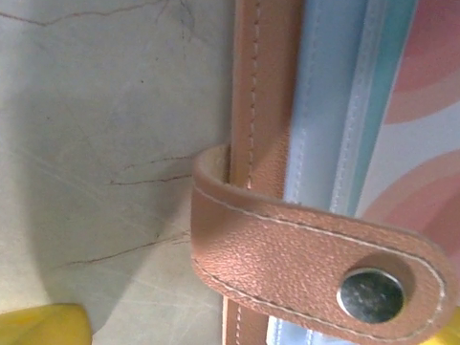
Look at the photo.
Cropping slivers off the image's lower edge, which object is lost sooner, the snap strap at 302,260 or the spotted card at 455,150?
The snap strap.
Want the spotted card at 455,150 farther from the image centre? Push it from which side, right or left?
Left.
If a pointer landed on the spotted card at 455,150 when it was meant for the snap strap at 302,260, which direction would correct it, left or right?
Left.
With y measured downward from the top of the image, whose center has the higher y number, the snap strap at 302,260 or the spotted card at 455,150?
The snap strap.
